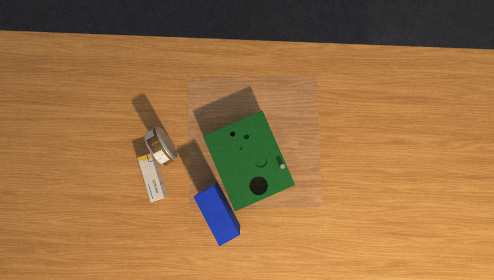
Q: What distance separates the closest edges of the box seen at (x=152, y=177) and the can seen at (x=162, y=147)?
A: 1.3 cm
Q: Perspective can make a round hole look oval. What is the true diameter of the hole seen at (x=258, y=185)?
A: 4.1 cm
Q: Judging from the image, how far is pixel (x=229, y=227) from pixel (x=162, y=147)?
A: 21.7 cm
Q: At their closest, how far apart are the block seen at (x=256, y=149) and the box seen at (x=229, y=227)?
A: 1.0 cm
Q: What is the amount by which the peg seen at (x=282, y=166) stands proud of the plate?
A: 1.5 cm
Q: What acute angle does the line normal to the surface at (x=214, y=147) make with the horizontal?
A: 90°
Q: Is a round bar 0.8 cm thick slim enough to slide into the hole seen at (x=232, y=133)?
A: yes
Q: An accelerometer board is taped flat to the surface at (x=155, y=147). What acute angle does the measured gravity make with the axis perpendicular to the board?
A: 6°
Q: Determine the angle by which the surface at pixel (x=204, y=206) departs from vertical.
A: 90°
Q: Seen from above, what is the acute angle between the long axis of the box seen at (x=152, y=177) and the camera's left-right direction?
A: 72°
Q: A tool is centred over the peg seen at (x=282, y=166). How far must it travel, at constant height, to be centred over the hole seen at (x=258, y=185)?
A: 6.7 cm
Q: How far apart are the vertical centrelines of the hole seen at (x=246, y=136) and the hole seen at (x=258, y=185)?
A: 11.1 cm
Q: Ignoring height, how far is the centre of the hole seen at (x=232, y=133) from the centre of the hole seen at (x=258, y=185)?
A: 12.8 cm
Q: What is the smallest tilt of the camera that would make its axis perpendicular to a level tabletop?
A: 3°
